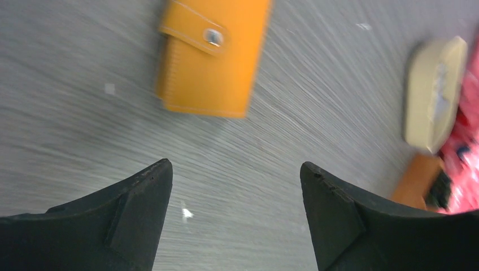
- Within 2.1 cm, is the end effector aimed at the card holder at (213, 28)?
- no
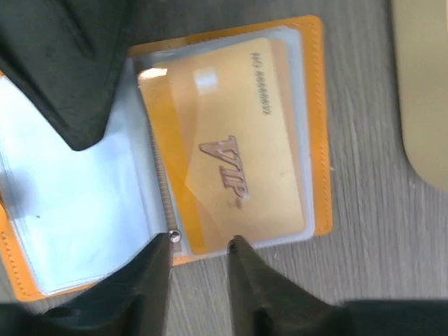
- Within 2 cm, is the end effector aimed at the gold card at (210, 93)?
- no
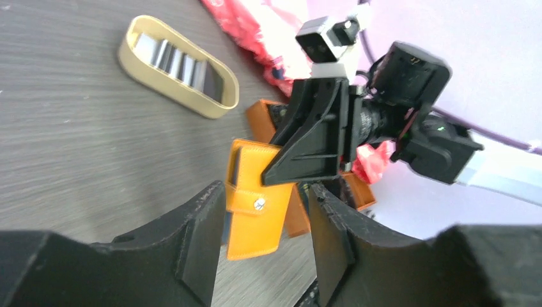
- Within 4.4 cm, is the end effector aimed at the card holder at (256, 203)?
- no
